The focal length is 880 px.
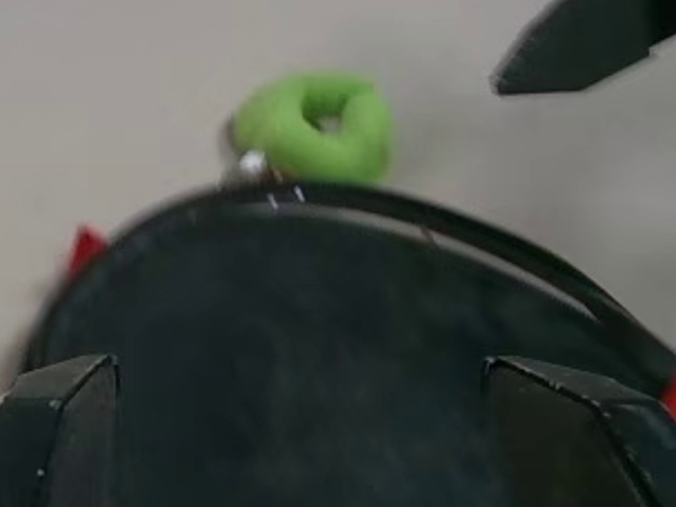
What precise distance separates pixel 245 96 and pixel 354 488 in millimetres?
202

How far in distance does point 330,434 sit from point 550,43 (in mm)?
120

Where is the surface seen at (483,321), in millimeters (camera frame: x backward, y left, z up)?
(-269, -43, -21)

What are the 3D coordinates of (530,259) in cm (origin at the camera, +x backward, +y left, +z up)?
(-28.9, -6.0, -0.2)

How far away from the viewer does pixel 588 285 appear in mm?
283

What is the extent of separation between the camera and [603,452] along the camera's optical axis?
0.077 meters

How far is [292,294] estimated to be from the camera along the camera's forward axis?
10.31 inches

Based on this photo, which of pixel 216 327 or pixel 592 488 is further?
pixel 216 327

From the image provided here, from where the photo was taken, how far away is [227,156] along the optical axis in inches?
13.02

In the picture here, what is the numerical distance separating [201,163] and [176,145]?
0.045 feet

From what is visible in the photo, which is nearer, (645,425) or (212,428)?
(645,425)

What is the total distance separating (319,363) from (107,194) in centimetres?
10.7

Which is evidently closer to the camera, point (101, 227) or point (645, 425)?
point (645, 425)

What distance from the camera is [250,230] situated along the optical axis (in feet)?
0.916

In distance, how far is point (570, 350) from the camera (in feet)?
0.870

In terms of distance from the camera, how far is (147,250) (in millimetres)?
262

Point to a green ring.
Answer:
(316, 127)

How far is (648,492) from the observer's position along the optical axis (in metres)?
0.071
